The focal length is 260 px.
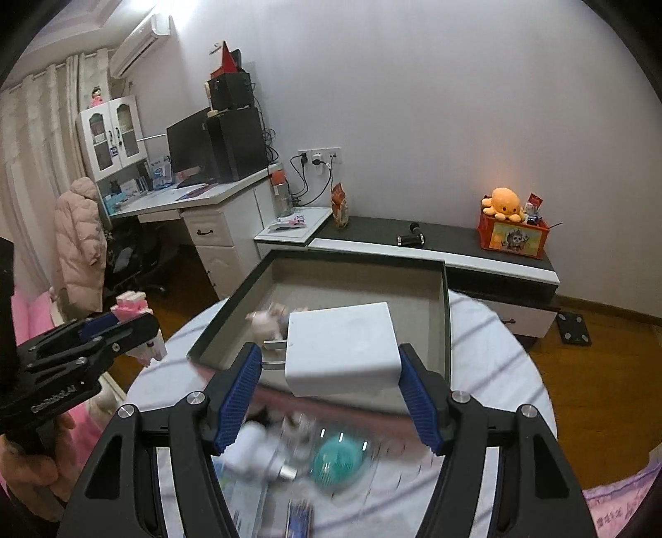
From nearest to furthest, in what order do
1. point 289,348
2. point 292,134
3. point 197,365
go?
point 289,348, point 197,365, point 292,134

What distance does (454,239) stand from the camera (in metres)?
1.061

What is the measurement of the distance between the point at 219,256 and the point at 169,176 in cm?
115.2

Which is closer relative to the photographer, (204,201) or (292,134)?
(204,201)

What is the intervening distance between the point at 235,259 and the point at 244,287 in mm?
891

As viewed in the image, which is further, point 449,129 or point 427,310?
point 449,129

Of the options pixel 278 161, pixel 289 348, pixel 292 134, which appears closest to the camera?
pixel 289 348

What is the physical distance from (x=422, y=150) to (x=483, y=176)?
0.326m

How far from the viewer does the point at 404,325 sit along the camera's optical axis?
325 millimetres

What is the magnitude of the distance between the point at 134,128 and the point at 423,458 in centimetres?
270.7

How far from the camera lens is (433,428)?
0.065m

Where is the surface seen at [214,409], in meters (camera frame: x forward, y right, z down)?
(0.069, -0.036, 0.040)

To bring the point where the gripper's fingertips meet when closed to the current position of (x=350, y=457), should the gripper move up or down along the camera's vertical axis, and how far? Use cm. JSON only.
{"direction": "down", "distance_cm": 11.4}

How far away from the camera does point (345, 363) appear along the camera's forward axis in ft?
0.325

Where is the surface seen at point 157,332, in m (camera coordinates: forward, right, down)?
(0.141, -0.112, 0.032)

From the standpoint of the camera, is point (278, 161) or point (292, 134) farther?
point (278, 161)

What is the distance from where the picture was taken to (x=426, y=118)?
92.0 centimetres

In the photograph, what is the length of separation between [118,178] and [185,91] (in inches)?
41.14

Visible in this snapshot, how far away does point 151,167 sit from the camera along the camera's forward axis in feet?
5.635

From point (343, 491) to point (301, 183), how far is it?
1.424 metres

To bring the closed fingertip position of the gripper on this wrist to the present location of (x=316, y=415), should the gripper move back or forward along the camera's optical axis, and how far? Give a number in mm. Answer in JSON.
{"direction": "forward", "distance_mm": 97}

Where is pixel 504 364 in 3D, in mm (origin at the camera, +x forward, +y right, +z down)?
(244, 217, 99)

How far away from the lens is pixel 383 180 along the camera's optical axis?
1198mm

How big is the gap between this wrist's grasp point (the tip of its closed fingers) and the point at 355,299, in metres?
0.252

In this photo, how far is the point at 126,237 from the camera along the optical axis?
1.447 m

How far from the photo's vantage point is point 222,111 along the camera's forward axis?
937 millimetres

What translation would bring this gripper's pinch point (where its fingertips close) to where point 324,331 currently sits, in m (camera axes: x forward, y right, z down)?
(-0.017, -0.002, -0.015)
